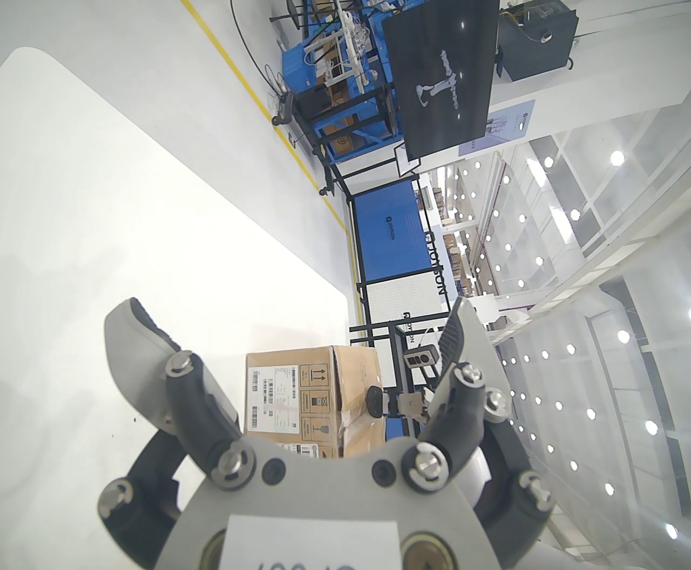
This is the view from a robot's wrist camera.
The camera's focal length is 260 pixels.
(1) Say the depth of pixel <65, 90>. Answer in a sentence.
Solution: Relative to the camera, pixel <65, 90> sits at a depth of 0.24 m.
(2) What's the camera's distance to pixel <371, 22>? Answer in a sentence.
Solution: The distance from the camera to pixel <371, 22> is 2.74 m.
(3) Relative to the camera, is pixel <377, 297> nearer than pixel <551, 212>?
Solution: yes
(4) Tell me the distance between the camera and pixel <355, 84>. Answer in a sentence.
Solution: From the lens, pixel <355, 84> is about 2.60 m away.
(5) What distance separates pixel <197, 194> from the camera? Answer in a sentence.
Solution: In this image, the depth of pixel <197, 194> is roughly 0.41 m.
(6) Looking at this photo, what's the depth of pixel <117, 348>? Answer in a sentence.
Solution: The camera depth at pixel <117, 348> is 0.08 m.
